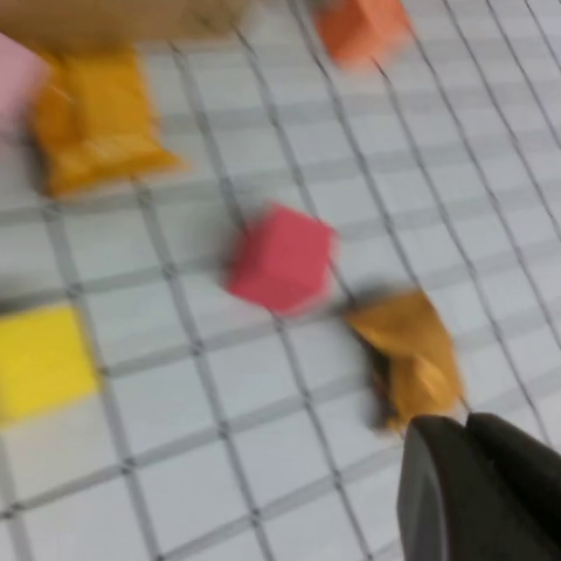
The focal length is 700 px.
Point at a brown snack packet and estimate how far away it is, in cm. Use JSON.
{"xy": [409, 357], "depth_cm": 33.5}
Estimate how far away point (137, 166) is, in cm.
32.7
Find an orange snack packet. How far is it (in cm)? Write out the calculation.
Position in the image: (95, 117)
Endpoints: (80, 53), (113, 180)
Span in pixels = √((113 - 80)² + (180 - 53)²) = 131 px
Real span ≈ 6.0 cm
Distance from the camera = focal length · real span / span in pixels = 700 · 6.0 / 131 = 32.1 cm
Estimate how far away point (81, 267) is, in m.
0.315
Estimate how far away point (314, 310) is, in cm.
35.9
